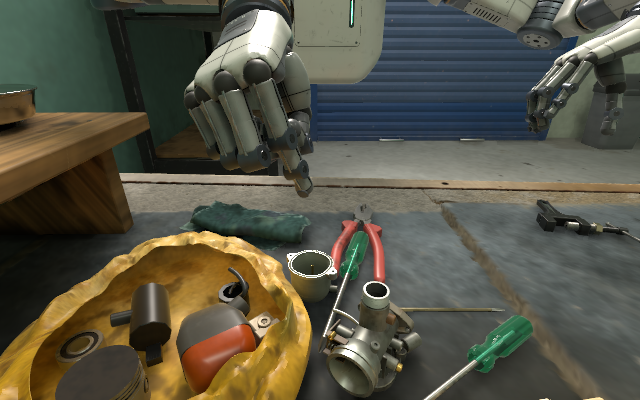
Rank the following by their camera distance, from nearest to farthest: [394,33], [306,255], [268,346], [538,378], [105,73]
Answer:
[268,346], [538,378], [306,255], [105,73], [394,33]

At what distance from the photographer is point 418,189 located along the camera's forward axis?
608 mm

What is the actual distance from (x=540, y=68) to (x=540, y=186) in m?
2.136

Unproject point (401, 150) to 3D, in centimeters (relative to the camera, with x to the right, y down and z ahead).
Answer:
(56.2, -34.2, 218.1)

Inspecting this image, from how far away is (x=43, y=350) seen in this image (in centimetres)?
28.2

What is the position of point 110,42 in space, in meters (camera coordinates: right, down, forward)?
(-0.766, -0.576, 1.156)

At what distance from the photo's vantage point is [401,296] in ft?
1.134

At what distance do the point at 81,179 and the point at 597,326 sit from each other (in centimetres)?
61.8

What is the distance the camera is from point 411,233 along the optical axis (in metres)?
0.462

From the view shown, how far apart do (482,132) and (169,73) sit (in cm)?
215.3

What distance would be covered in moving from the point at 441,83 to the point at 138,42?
1871 mm

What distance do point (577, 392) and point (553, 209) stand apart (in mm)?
339

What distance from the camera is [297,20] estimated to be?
626 mm

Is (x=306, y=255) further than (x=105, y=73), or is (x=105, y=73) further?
(x=105, y=73)

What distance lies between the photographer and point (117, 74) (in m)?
1.196

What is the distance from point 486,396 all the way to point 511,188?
1.538 ft

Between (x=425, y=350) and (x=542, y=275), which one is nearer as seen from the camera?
(x=425, y=350)

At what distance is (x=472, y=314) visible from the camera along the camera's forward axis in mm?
323

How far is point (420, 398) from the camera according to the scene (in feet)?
0.806

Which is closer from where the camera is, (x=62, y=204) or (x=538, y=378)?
(x=538, y=378)

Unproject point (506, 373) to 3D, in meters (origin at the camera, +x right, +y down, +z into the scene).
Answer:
(0.156, 0.145, 0.265)

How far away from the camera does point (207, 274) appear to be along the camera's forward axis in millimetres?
378

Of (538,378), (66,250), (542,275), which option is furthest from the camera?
(66,250)
